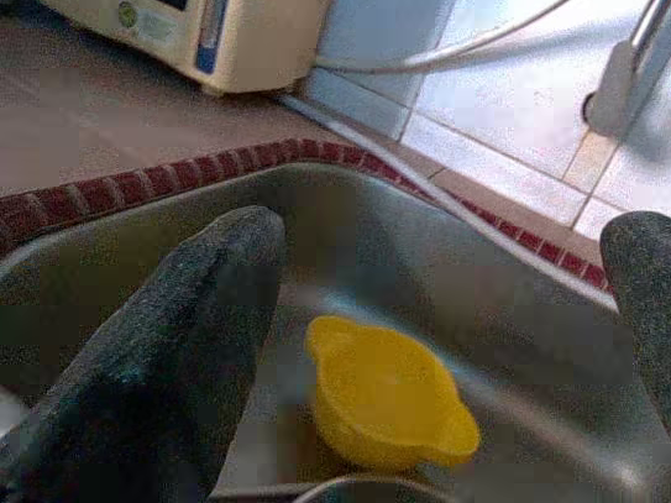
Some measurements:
Q: how wide would u say the yellow bowl at (384, 398) is
Roughly is fine. Tell me briefly.
A: Probably around 10 centimetres.
Q: From the camera, how far is the yellow bowl at (384, 398)? Roughly is fine. Tell me briefly.
A: 33 centimetres or so.
